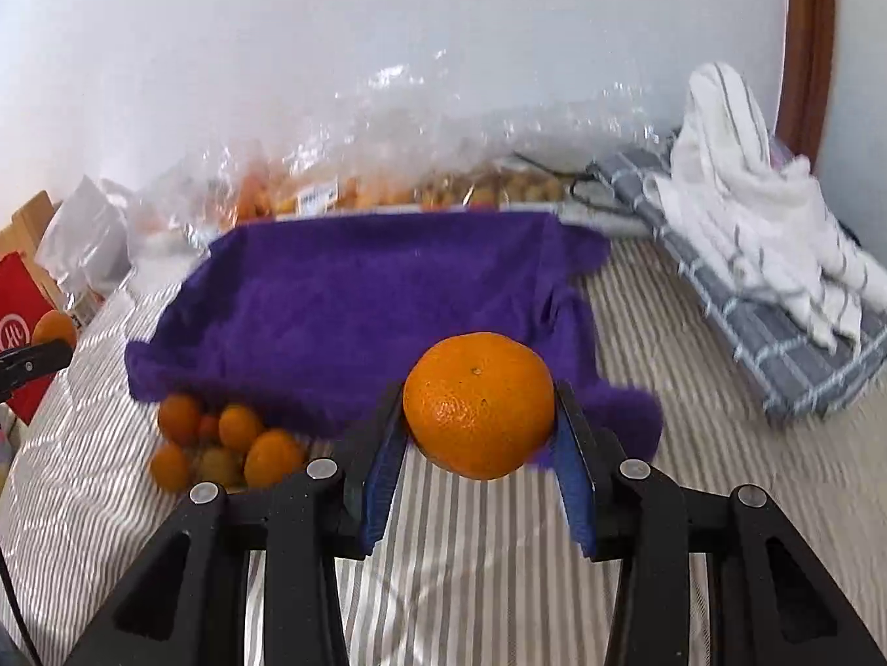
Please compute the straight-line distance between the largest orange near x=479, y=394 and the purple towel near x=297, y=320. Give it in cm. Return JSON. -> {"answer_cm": 25.8}
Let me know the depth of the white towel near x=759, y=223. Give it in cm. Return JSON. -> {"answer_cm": 24.4}
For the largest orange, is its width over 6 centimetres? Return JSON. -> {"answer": false}
